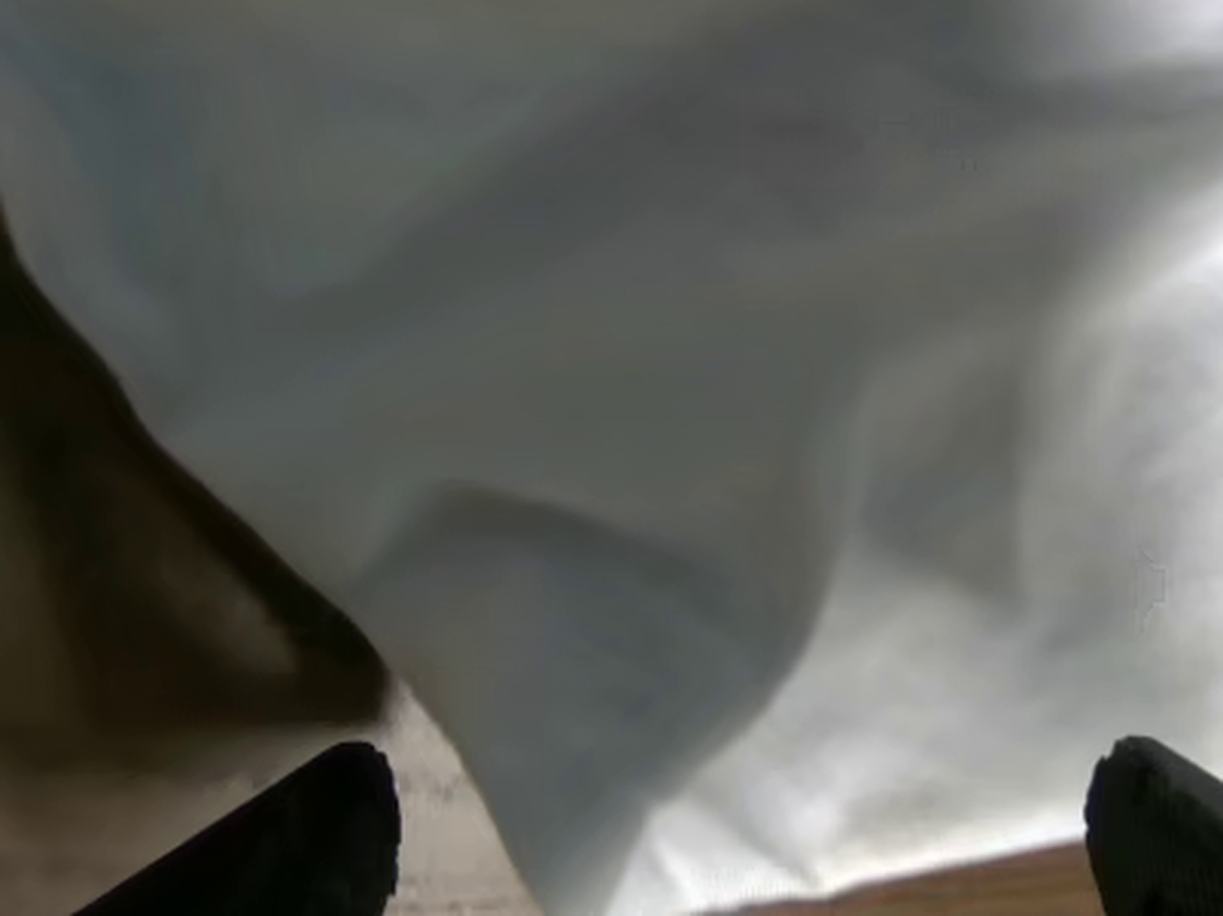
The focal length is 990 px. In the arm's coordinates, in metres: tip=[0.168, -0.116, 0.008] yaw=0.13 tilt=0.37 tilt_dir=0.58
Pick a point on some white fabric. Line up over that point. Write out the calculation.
White fabric: pixel (926, 336)
Going straight down, the gripper lands at: (721, 762)
Offset right in the picture ≈ 0.026 m
Offset up in the picture ≈ 0.040 m
Picture right, in the arm's axes = (cos(yaw), sin(yaw)) = (cos(0.13), sin(0.13)) = (0.992, 0.130)
Picture up, in the arm's axes = (-sin(yaw), cos(yaw)) = (-0.130, 0.992)
Move = offset right · picture right + offset up · picture up = 0.026 · (0.992, 0.130) + 0.040 · (-0.130, 0.992) = (0.021, 0.043) m
Goal = tip + move = (0.168, -0.116) + (0.021, 0.043) = (0.189, -0.073) m
Distance to move = √(0.021² + 0.043²) = 0.048 m
Already lined up (within 0.02 m)? 0.048 ≥ 0.02, so no
